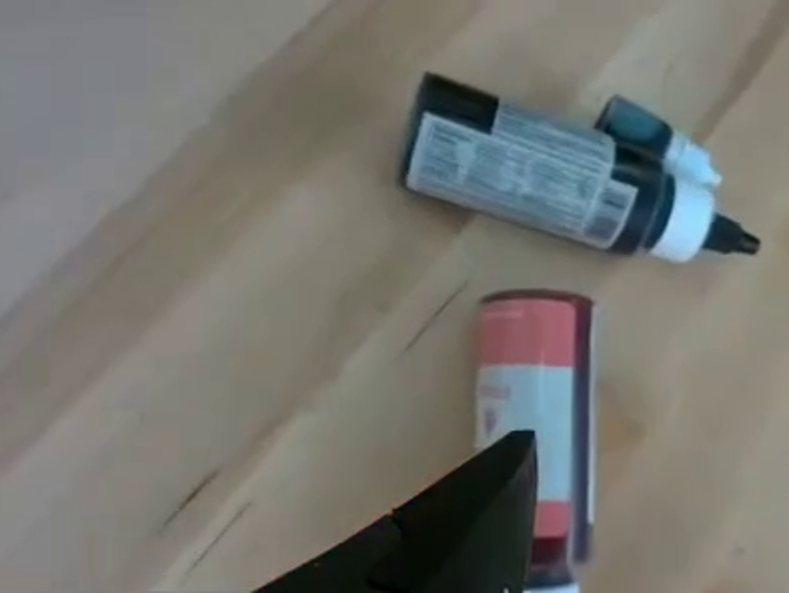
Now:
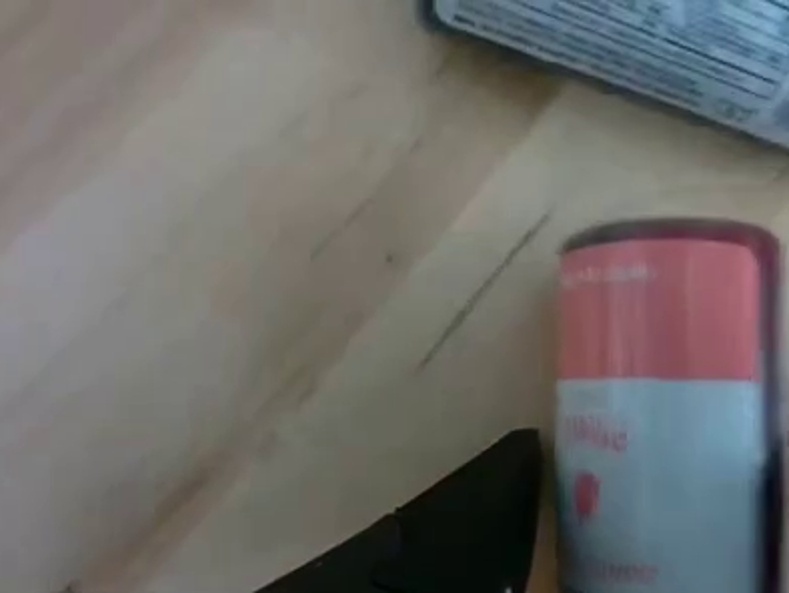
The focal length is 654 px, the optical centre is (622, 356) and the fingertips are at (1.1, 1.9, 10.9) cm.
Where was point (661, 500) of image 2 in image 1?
[521, 424]
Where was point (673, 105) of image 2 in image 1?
[532, 227]
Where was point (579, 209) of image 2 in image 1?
[482, 283]
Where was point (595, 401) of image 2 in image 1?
[495, 376]
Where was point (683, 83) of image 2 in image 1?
[534, 217]
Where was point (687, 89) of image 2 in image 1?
[537, 220]
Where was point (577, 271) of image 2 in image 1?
[490, 312]
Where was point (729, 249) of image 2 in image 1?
[562, 305]
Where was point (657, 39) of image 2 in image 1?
[518, 198]
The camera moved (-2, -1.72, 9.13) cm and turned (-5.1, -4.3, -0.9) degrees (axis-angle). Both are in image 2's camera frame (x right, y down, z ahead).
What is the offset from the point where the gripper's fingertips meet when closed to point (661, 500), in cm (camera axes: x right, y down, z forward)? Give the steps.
In image 1: (521, 424)
Lens distortion: small
Without the rotation = (521, 424) rotated by (5.1, 4.3, 0.9) degrees = (571, 364)
Parallax in y = 364 - 500 = -136 px
Pixels from centre = 364 - 356 = 8 px
Depth = (focal length * move down - pixels from centre * move ahead) / parallax = (654 * (-1.72) - 8 * 9.13) / (-136) = (-1124.88 - 73.04) / (-136) = -1197.92 / (-136) = 8.8 cm
Right of the camera = (x - centre x) * depth / focal length = (661 - 622) * 8.8 / 654 = 0.5 cm
Down from the camera = (y - centre y) * depth / focal length = (500 - 356) * 8.8 / 654 = 1.9 cm
Offset = (right, down, depth) - fingertips = (0.5, 1.9, 8.8) - (1.1, 1.9, 10.9) = (-0.6, 0.0, -2.1) cm
Between the fingers? yes
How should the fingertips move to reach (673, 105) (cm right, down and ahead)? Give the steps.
In image 1: (532, 227)
Lens distortion: small
Without the rotation = (532, 227) rotated by (5.1, 4.3, 0.9) degrees = (583, 165)
Parallax in x = 583 - 673 = -90 px
Pixels from centre = 583 - 622 = -39 px
Depth = (focal length * move right - pixels from centre * move ahead) / parallax = (654 * (-2) - (-39) * 9.13) / (-90) = (-1308 - (-356.07)) / (-90) = -951.93 / (-90) = 10.6 cm
Right of the camera = (x - centre x) * depth / focal length = (673 - 622) * 10.6 / 654 = 0.8 cm
Down from the camera = (y - centre y) * depth / focal length = (105 - 356) * 10.6 / 654 = -4.1 cm
Offset = (right, down, depth) - fingertips = (0.8, -4.1, 10.6) - (1.1, 1.9, 10.9) = (-0.3, -6.0, -0.3) cm
Between the fingers? no
